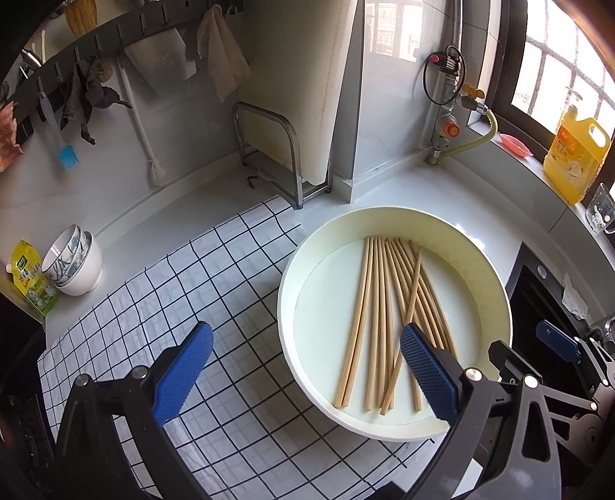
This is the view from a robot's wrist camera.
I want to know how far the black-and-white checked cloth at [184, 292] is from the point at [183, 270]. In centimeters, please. 4
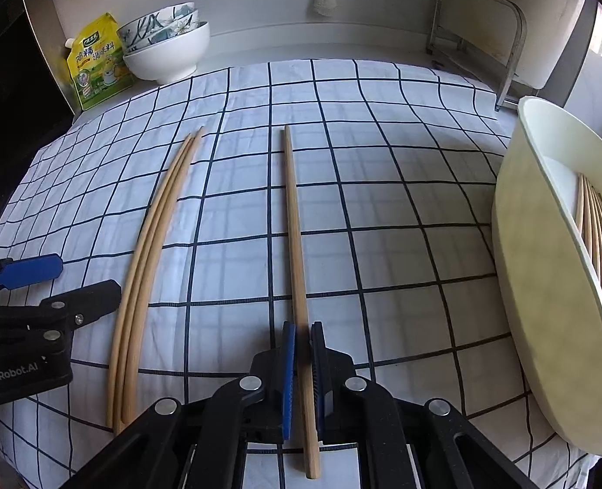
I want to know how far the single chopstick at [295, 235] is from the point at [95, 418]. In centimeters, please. 17
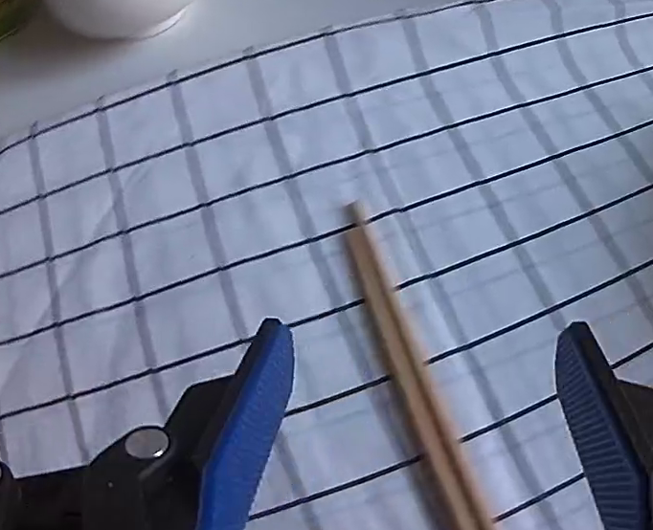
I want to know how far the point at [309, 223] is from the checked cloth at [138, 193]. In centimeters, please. 10
